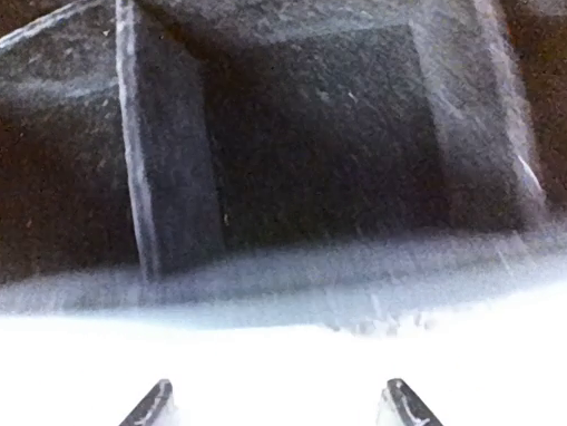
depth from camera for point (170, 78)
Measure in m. 0.103 m.
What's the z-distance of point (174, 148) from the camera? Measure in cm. 10.2 cm.
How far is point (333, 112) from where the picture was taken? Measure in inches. 4.9 in.
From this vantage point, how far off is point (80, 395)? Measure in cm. 14.0 cm.
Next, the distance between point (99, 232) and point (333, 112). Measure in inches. 3.8 in.
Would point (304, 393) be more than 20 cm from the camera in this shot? No.
